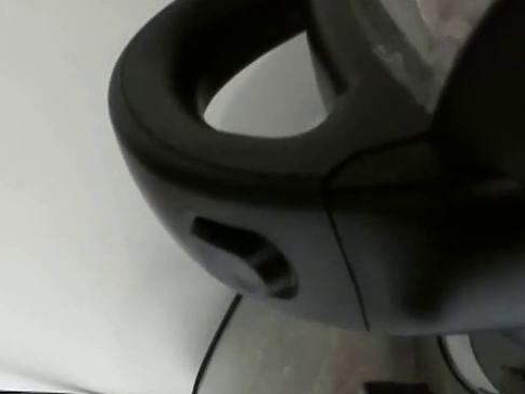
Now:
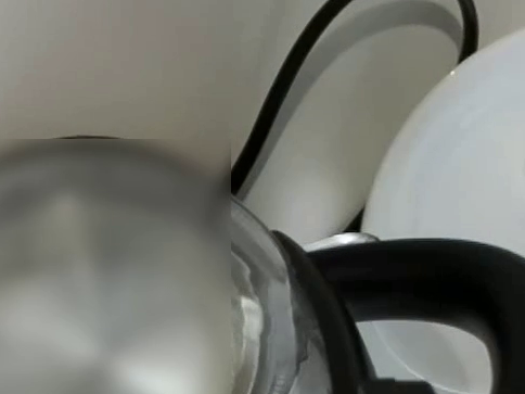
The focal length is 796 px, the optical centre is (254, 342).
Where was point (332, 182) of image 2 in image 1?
out of view
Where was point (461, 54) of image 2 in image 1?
out of view
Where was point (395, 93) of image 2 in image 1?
out of view
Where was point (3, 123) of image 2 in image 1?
out of view
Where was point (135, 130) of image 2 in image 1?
out of view
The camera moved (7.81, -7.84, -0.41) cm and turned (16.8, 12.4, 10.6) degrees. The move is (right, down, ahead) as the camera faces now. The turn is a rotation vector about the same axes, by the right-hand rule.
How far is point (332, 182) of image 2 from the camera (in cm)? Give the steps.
In image 1: out of view, so can't triangulate
Depth by eye ~ 32.6 cm
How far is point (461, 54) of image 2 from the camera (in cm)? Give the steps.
In image 1: out of view, so can't triangulate
Depth by eye ~ 30.9 cm
